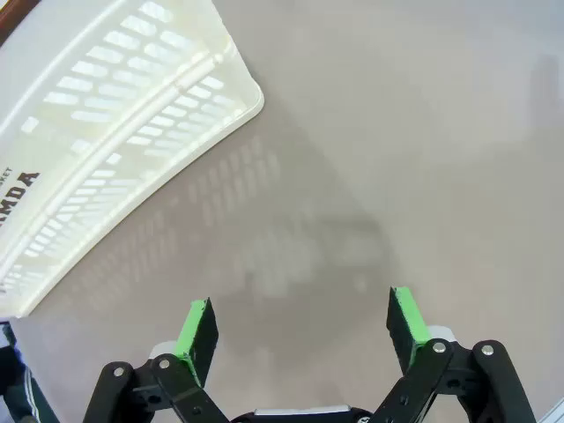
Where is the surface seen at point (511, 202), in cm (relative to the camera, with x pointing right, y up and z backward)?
(19.3, 1.2, -22.2)

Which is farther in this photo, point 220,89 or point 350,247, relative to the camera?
point 350,247

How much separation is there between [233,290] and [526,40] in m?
0.391

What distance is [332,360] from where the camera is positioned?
9.20 inches

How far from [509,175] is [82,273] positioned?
0.413m

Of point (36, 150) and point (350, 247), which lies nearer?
point (36, 150)

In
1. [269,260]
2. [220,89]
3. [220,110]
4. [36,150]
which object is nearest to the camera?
[36,150]

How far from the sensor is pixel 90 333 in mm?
270

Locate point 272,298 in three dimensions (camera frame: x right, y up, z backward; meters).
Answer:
(-0.009, -0.064, -0.246)

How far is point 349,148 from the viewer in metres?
0.249

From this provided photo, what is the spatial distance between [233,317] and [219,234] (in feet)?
0.226

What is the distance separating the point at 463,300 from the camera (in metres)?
0.222

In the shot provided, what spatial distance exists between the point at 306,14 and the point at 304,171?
6.39 inches

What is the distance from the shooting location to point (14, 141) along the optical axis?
0.120 m

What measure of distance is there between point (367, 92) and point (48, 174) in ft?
0.816

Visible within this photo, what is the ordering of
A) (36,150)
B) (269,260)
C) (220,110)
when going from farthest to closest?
(269,260)
(220,110)
(36,150)

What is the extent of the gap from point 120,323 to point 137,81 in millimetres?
223

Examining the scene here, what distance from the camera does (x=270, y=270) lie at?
0.249m

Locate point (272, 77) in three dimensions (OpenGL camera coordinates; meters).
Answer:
(-0.010, 0.123, -0.266)

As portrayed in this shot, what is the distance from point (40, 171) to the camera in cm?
15.1

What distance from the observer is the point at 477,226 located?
0.742ft

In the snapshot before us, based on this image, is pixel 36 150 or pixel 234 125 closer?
pixel 36 150

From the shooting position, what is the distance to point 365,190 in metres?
0.244
